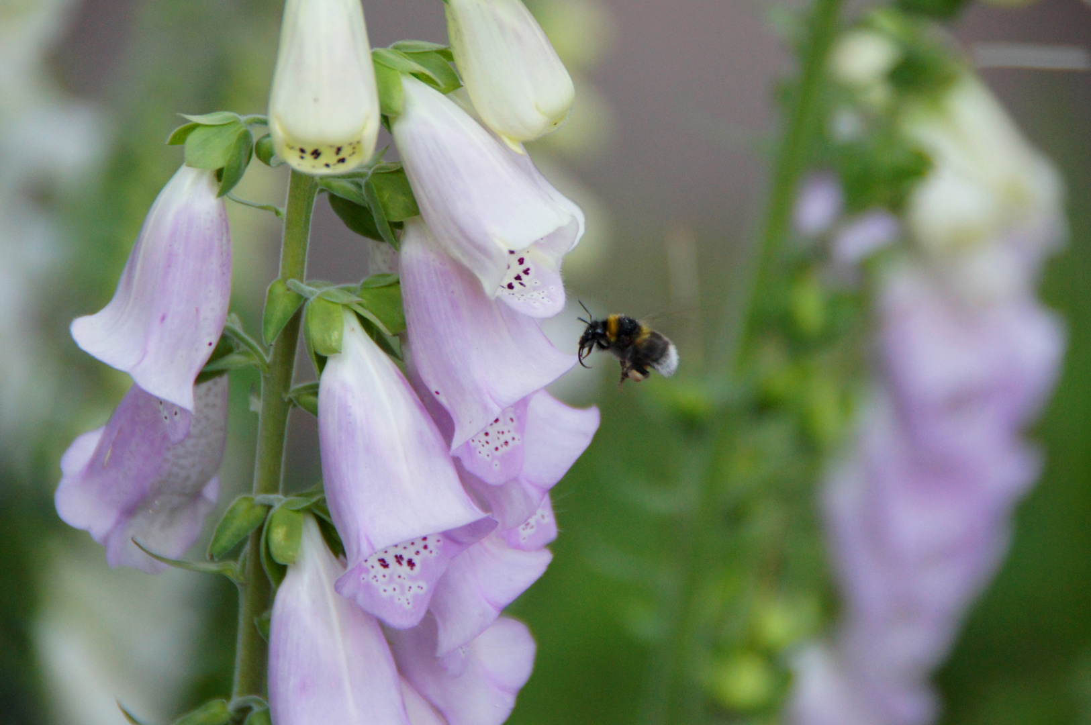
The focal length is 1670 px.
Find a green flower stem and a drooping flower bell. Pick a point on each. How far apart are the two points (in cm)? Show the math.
Green flower stem: at (272, 442), depth ~ 26.3 cm
Drooping flower bell: at (389, 482), depth ~ 25.5 cm
Difference across the image ~ 2.0 cm
Depth difference = 26.3 - 25.5 = 0.8 cm
Straight-line distance = sqrt(difference across the image**2 + depth difference**2) = sqrt(2.0**2 + 0.8**2) = 2.2 cm
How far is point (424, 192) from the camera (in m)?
0.255
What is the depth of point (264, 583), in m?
0.273
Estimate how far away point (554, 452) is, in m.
0.276
